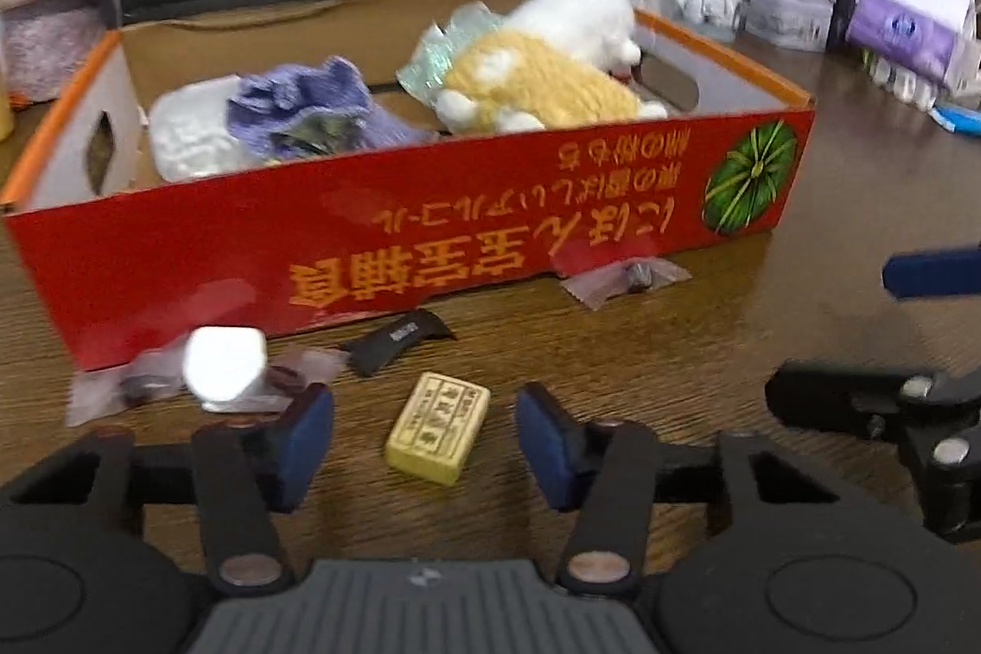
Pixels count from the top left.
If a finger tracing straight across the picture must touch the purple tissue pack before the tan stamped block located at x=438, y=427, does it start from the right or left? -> Right
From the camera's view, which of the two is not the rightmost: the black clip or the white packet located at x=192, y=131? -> The white packet
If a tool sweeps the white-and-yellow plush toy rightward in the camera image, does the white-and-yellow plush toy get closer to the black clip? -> No
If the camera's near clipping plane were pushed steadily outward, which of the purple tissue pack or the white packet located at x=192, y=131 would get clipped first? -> The white packet
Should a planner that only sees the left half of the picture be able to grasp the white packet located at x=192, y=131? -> Yes
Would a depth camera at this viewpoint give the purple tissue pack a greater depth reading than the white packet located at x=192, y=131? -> Yes
